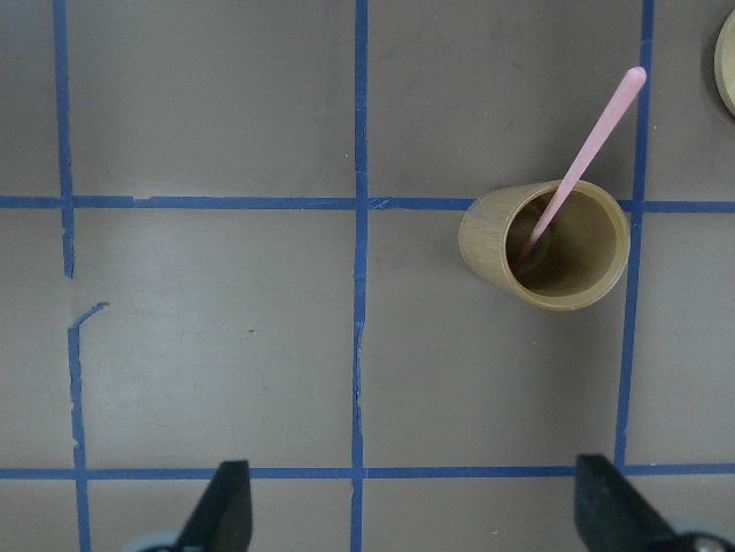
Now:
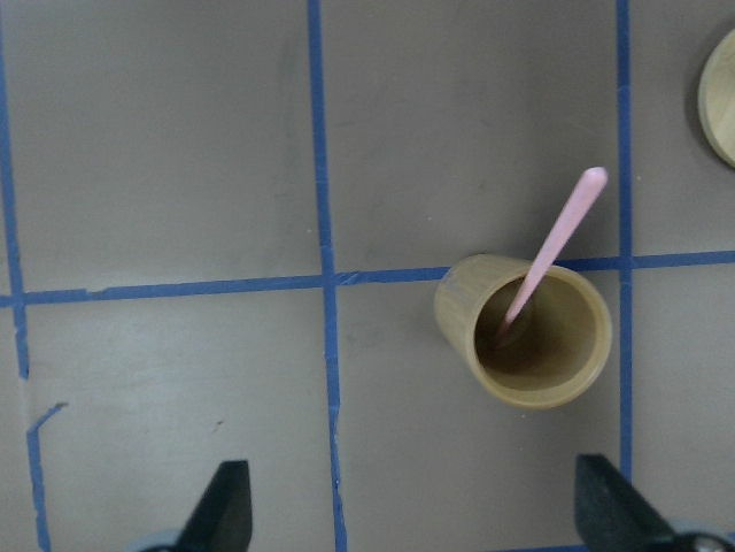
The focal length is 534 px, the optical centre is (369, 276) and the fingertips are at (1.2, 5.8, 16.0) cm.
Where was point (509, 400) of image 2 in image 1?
[535, 302]
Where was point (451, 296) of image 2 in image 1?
[479, 220]
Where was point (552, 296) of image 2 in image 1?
[573, 220]
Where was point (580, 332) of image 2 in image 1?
[599, 251]
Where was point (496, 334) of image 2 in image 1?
[520, 257]
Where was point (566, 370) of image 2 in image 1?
[585, 283]
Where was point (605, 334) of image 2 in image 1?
[624, 247]
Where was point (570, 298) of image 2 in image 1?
[592, 216]
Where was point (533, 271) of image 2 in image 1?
[565, 182]
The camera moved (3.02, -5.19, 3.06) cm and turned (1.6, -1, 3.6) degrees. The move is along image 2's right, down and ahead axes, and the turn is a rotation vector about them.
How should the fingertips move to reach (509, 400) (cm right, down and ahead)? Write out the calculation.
Same point in image 1: (535, 302)
Lens distortion: small
Without the rotation = (535, 302) rotated by (-1.6, 1, -3.6) degrees = (547, 306)
Shift in y = 306 − 400 = -94 px
Pixels from centre = 306 − 276 = 30 px
Depth = (focal length × move down − pixels from centre × move ahead) ÷ shift = (534 × (-5.19) − 30 × 3.06) ÷ (-94) = (-2771.46 − 91.8) ÷ (-94) = -2863.26 ÷ (-94) = 30.5 cm
Right of the camera = (x − centre x) × depth ÷ focal length = (509 − 369) × 30.5 ÷ 534 = 8.0 cm
Down from the camera = (y − centre y) × depth ÷ focal length = (400 − 276) × 30.5 ÷ 534 = 7.1 cm
From the fingertips = (right, down, depth) − fingertips = (8.0, 7.1, 30.5) − (1.2, 5.8, 16.0) = (6.8, 1.3, 14.5) cm
Would closing now pinch that exact spot? no
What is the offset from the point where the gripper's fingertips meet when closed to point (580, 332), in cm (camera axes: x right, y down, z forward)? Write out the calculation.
Same point in image 1: (599, 251)
Lens distortion: small
Without the rotation = (599, 251) rotated by (-1.6, 1, -3.6) degrees = (608, 251)
Shift in y = 251 − 332 = -81 px
Pixels from centre = 251 − 276 = -25 px
Depth = (focal length × move down − pixels from centre × move ahead) ÷ shift = (534 × (-5.19) − (-25) × 3.06) ÷ (-81) = (-2771.46 − (-76.5)) ÷ (-81) = -2694.96 ÷ (-81) = 33.3 cm
Right of the camera = (x − centre x) × depth ÷ focal length = (580 − 369) × 33.3 ÷ 534 = 13.2 cm
Down from the camera = (y − centre y) × depth ÷ focal length = (332 − 276) × 33.3 ÷ 534 = 3.5 cm
From the fingertips = (right, down, depth) − fingertips = (13.2, 3.5, 33.3) − (1.2, 5.8, 16.0) = (12.0, -2.3, 17.3) cm
Would closing now pinch that exact spot? no
